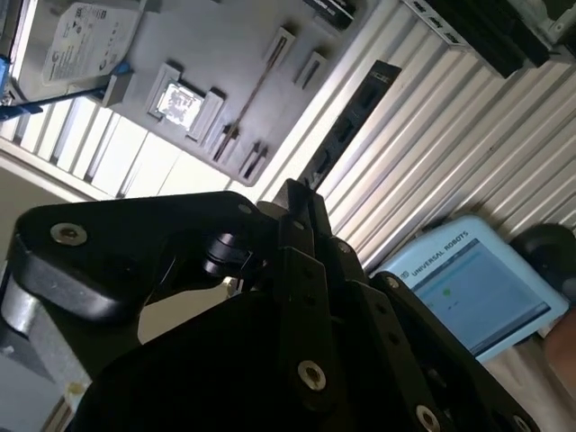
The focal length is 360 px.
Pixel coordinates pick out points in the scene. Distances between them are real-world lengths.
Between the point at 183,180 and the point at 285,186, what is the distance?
0.922 ft

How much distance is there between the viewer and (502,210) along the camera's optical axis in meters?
0.423

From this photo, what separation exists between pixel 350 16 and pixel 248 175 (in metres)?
0.187

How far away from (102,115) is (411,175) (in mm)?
342

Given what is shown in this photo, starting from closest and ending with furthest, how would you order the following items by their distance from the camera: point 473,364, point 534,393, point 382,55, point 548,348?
point 473,364 < point 382,55 < point 548,348 < point 534,393

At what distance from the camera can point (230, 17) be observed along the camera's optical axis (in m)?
0.321

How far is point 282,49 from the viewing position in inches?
13.04

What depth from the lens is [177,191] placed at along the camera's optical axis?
41.2 centimetres

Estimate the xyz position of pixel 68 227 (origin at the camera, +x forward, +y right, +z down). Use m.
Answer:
(0.073, -0.045, 0.002)

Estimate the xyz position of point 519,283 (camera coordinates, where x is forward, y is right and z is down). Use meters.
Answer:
(0.432, 0.285, 0.083)

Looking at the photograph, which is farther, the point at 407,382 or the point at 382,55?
the point at 382,55

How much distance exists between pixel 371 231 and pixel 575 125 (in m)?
0.244

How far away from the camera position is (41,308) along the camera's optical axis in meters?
0.066

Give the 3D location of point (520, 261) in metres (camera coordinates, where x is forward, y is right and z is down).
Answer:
(0.416, 0.275, 0.054)

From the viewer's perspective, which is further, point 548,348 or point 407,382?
point 548,348

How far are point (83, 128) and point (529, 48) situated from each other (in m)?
0.397

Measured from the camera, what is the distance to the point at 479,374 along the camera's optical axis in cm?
8.6

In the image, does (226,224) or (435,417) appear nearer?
(435,417)

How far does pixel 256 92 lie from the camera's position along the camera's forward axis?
351 mm

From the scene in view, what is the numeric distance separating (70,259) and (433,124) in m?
0.381

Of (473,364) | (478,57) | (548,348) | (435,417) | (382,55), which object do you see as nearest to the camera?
(435,417)

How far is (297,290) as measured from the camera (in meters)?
0.083

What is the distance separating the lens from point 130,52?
333 mm
